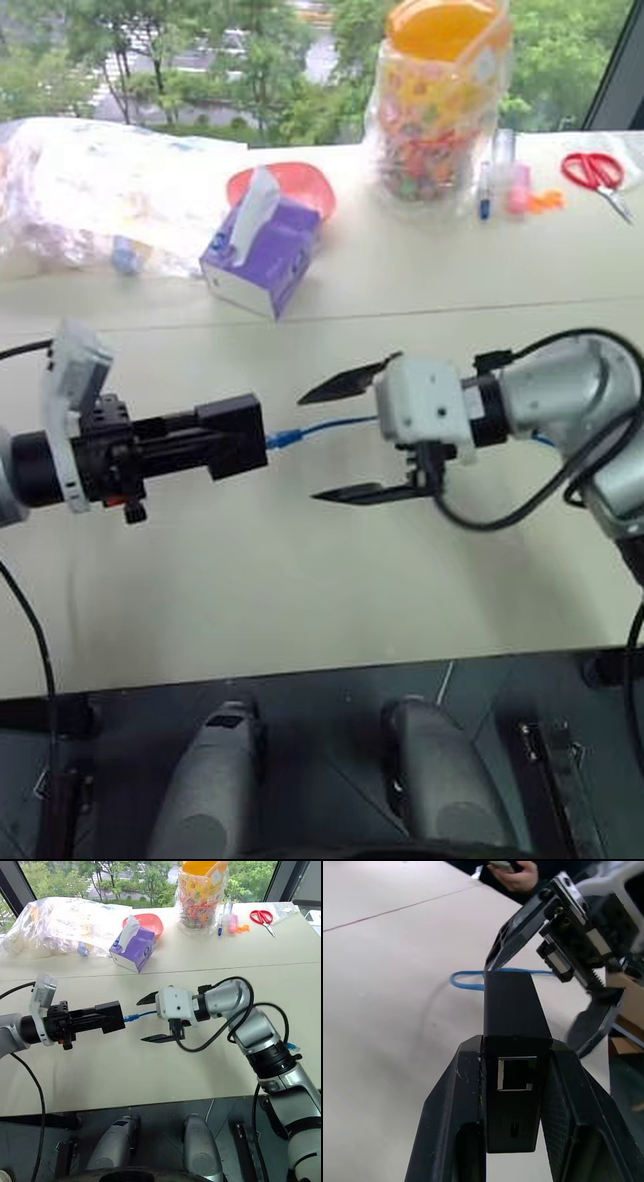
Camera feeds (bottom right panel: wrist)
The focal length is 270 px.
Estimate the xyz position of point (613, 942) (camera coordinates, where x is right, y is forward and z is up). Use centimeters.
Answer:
(9.6, 19.5, 5.9)

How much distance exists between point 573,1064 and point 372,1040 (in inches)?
6.96

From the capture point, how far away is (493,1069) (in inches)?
3.10

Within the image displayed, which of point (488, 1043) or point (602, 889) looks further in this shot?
point (602, 889)

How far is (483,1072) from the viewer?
7.3cm

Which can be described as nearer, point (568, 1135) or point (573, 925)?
point (568, 1135)

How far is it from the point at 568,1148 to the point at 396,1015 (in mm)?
205

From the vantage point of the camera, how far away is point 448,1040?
24.3 centimetres

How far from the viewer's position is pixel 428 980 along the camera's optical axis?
0.955 ft

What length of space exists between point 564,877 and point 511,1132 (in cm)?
15.8

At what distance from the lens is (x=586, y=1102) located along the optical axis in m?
0.06

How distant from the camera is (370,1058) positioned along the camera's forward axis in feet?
0.65

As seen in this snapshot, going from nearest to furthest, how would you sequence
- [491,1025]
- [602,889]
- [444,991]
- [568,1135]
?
1. [568,1135]
2. [491,1025]
3. [602,889]
4. [444,991]

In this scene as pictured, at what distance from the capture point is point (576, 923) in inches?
7.20

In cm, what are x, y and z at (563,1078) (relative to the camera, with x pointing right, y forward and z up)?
(2.1, 6.9, -1.5)

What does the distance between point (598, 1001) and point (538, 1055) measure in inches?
6.45

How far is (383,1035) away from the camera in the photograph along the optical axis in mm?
218

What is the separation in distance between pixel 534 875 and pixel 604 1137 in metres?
0.75

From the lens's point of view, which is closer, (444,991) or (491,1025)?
(491,1025)

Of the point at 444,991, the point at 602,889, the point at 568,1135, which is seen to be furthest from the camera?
the point at 444,991

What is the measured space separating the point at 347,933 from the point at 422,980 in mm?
99

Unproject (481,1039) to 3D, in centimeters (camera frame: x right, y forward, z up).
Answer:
(-0.1, 8.6, -0.6)

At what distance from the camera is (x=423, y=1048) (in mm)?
224
